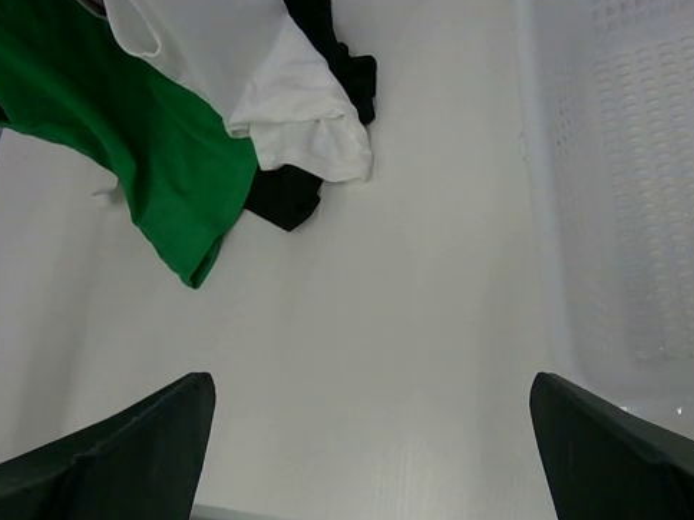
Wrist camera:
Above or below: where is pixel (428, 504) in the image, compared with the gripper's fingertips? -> Below.
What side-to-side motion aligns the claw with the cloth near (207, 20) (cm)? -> 14.3 centimeters to the left.
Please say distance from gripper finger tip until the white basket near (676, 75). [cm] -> ~41.6 centimeters.
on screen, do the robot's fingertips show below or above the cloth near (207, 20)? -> Below.
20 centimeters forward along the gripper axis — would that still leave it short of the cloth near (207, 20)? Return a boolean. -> True
